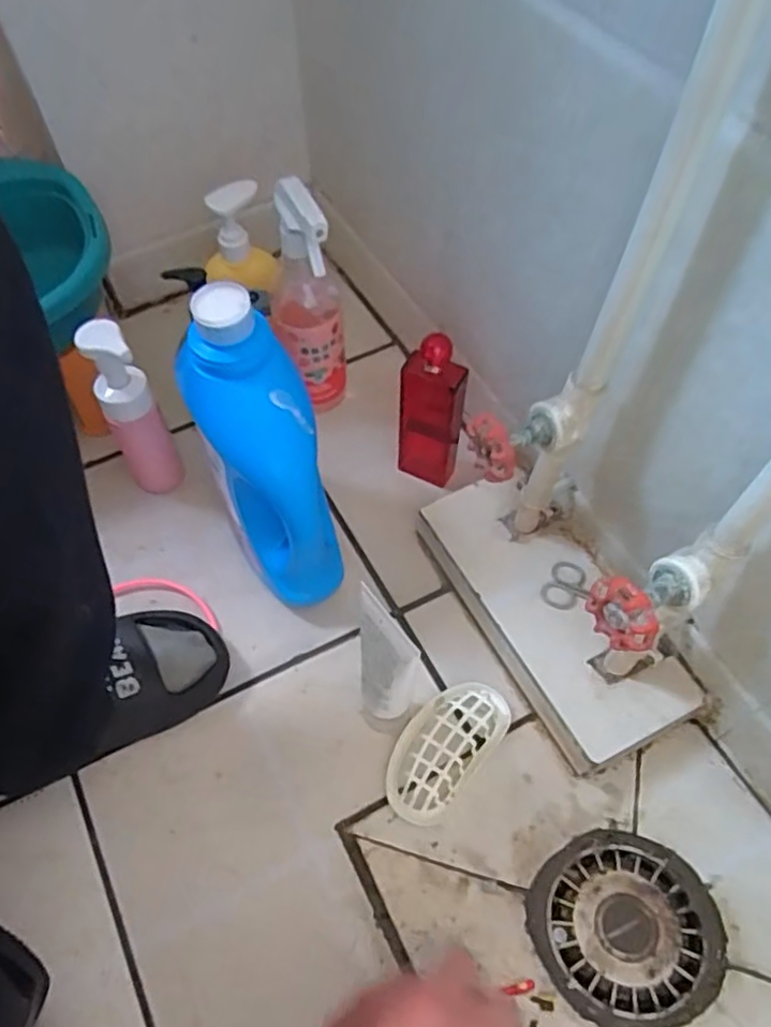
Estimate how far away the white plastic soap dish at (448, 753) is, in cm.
54.6
